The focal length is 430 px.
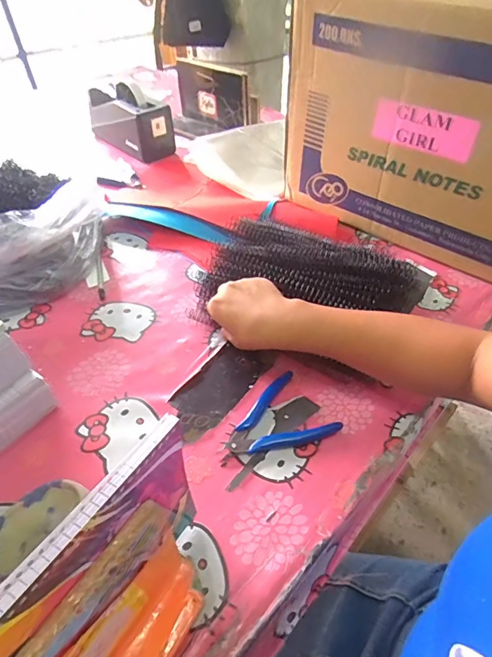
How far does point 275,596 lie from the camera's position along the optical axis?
325 mm

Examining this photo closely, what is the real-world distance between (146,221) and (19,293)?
221 mm

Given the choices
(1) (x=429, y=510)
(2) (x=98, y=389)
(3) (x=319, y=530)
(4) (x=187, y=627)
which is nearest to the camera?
(4) (x=187, y=627)

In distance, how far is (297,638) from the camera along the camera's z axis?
1.421 feet

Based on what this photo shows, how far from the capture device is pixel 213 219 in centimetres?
66.8

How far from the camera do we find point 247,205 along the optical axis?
27.36 inches

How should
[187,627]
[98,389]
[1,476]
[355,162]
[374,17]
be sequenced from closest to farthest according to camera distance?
[187,627] < [1,476] < [98,389] < [374,17] < [355,162]

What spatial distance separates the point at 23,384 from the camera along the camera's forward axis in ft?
1.346

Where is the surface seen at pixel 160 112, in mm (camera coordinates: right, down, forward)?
(-160, -408, 848)

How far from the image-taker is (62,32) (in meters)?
1.791

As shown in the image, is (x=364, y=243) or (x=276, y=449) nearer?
(x=276, y=449)

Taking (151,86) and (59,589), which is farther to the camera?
(151,86)

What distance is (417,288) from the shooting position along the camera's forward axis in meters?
0.575

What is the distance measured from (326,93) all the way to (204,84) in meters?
0.435

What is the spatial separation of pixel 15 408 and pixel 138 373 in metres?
0.127

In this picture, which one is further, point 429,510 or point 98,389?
point 429,510

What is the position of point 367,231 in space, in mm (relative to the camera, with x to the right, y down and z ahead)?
(193, -154, 679)

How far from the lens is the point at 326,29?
0.569m

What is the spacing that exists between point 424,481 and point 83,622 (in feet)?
4.136

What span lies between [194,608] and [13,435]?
232 millimetres

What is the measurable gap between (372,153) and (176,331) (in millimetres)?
372

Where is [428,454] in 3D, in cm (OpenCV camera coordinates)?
(59.9, 41.4, 135.7)

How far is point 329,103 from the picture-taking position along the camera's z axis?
61.9 centimetres
